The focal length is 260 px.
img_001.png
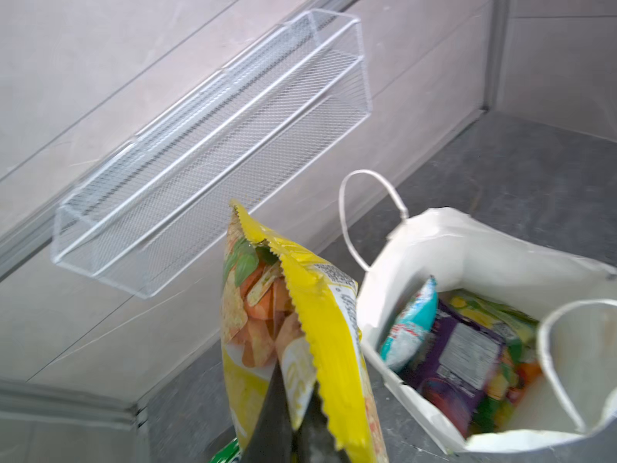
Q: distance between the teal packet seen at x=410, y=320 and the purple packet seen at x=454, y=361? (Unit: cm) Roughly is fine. About 8 cm apart.
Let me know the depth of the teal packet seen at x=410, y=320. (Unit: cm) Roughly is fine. 37 cm, roughly.
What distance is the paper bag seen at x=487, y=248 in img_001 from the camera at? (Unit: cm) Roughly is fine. Approximately 33 cm.
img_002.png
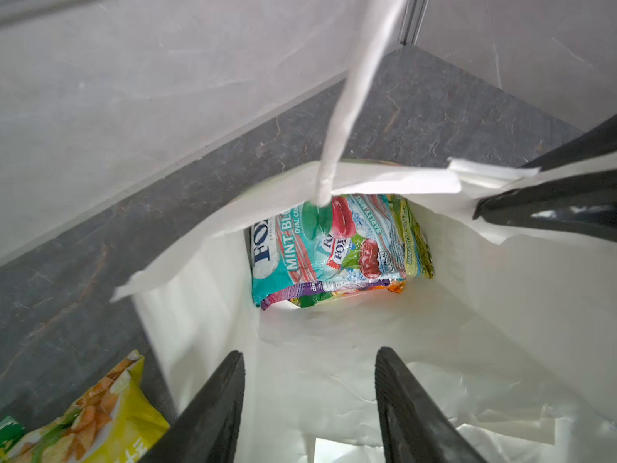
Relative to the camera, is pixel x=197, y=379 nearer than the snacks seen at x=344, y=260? yep
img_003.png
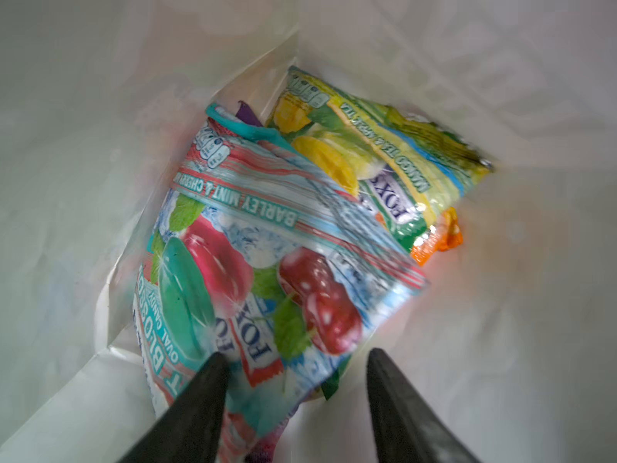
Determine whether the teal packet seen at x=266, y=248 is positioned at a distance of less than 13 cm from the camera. yep
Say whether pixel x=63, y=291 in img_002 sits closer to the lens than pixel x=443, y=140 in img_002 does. yep
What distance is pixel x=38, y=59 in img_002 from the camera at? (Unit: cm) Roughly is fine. Approximately 27 cm.
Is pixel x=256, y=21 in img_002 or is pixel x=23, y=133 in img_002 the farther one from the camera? That would be pixel x=256, y=21 in img_002.
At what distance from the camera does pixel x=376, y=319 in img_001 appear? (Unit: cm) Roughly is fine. Approximately 31 cm.
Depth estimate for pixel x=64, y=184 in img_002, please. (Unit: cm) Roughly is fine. 36 cm from the camera.
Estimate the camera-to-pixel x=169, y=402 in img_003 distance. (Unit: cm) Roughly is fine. I'd estimate 11 cm.
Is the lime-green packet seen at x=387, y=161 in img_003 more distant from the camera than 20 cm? nope
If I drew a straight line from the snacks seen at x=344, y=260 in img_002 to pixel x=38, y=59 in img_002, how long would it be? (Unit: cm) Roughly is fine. Straight line: 39 cm.
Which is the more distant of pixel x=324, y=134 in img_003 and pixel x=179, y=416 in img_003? Pixel x=324, y=134 in img_003 sits farther back.
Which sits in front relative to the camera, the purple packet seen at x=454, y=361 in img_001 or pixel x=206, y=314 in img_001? the purple packet seen at x=454, y=361 in img_001
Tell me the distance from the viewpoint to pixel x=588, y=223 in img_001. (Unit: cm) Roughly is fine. Depth: 47 cm.
